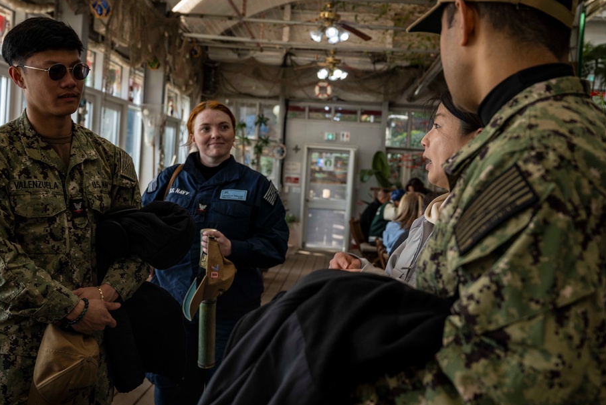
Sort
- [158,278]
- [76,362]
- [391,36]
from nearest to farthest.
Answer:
1. [76,362]
2. [158,278]
3. [391,36]

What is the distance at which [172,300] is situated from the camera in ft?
6.32

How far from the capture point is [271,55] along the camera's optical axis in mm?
11890

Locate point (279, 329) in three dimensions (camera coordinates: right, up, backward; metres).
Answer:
(-0.04, -0.22, -0.92)

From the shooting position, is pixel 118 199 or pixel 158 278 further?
pixel 158 278

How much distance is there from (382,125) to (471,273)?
12065 millimetres

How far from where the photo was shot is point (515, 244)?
0.71 meters

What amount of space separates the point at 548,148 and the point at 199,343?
1871 millimetres

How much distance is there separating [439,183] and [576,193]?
95 centimetres

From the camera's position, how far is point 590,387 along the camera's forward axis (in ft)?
2.29

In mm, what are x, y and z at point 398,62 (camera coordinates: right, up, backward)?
(2100, 3081, -11604)

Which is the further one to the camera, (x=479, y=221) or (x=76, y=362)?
(x=76, y=362)

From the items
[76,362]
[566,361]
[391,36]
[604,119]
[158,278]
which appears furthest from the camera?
[391,36]

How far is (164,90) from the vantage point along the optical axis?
8.95m

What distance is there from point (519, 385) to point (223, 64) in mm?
12299

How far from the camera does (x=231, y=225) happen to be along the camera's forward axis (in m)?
2.57

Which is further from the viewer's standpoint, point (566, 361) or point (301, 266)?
point (301, 266)

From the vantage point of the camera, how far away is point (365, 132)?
41.8 feet

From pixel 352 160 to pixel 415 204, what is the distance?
727 centimetres

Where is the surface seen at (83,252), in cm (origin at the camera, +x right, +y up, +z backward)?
(-72, -16, -172)

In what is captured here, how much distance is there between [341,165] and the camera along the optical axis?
12890mm

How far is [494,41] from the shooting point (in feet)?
2.97

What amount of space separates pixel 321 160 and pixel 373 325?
39.8 ft
